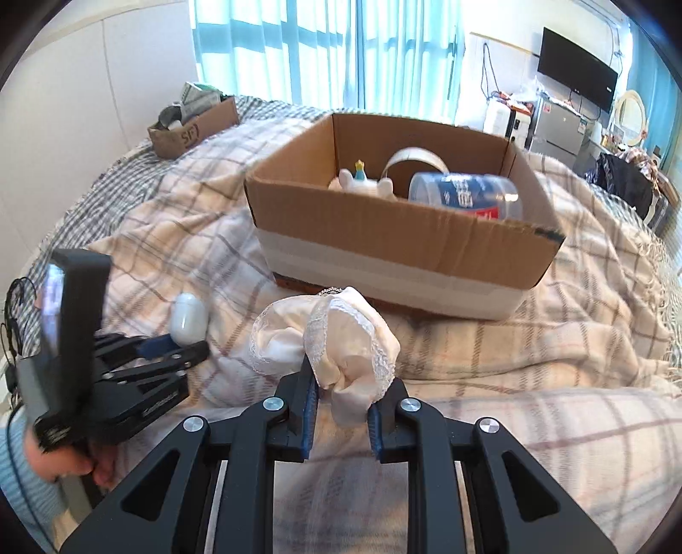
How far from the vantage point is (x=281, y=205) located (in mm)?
163

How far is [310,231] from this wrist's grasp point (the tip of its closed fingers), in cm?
8.6

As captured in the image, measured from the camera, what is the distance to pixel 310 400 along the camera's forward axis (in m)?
0.084

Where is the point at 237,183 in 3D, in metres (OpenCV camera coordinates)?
(-0.142, -0.141, 0.324)

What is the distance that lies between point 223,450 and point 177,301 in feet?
0.600

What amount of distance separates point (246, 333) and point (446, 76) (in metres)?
2.352

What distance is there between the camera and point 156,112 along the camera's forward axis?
509mm

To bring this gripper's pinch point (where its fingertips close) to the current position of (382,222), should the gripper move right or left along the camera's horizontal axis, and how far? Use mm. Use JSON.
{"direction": "right", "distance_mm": 23}

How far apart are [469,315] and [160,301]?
0.306 meters

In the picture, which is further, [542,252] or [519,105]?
[519,105]

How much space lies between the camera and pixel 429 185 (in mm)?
175

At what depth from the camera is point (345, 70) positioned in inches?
63.77

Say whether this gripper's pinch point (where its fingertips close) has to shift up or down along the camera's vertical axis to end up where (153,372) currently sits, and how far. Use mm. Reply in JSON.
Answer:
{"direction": "down", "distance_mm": 23}

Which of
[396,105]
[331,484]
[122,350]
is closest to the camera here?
[331,484]

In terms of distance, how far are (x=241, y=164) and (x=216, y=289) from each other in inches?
9.29

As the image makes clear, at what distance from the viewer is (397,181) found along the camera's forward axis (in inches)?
10.08

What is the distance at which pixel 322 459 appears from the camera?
10.7 centimetres

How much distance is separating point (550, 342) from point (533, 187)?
0.413 ft

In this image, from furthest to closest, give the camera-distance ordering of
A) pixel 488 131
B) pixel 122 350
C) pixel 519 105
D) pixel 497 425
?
pixel 488 131, pixel 519 105, pixel 122 350, pixel 497 425

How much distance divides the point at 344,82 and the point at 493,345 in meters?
2.320

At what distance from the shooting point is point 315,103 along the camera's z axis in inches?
56.56

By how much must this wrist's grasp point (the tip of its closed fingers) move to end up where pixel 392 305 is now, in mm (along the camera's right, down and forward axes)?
(40, -21, 74)

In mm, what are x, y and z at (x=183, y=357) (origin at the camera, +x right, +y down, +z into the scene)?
(-127, 57, 179)

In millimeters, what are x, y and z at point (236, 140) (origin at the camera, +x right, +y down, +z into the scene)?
(-191, -267, 404)

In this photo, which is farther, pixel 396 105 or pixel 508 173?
pixel 396 105

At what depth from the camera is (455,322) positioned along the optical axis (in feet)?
0.622
